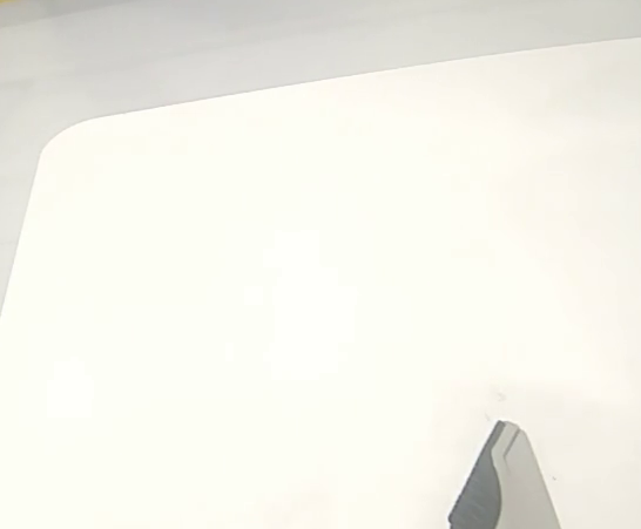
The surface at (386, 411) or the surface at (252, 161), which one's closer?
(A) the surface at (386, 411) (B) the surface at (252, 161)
A
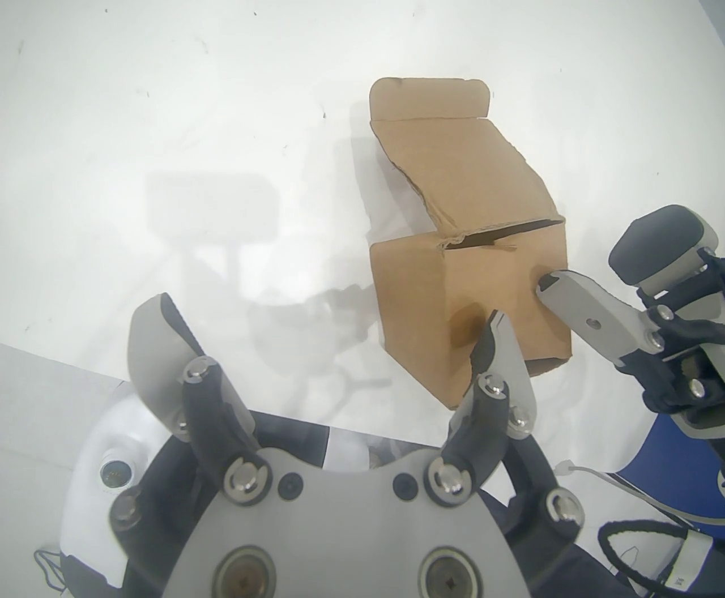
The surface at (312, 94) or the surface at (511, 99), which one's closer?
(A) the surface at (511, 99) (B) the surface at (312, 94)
B
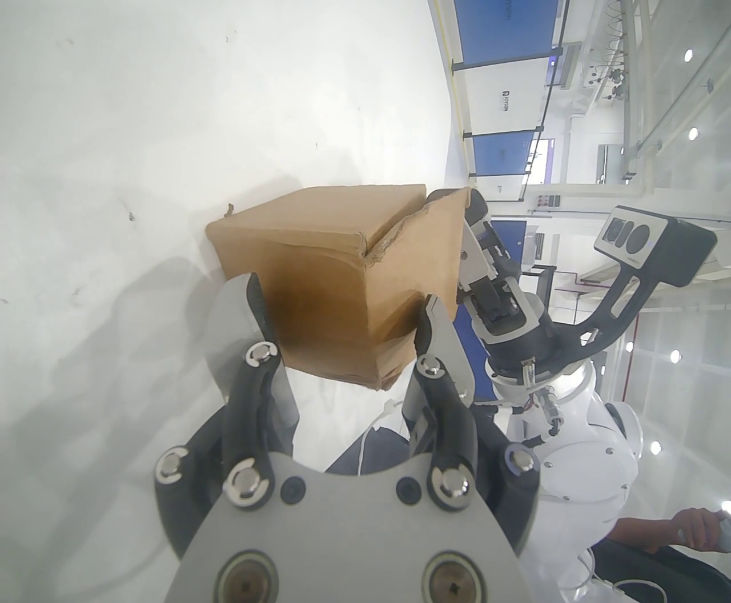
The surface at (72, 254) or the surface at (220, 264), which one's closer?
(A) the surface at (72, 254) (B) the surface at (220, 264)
A
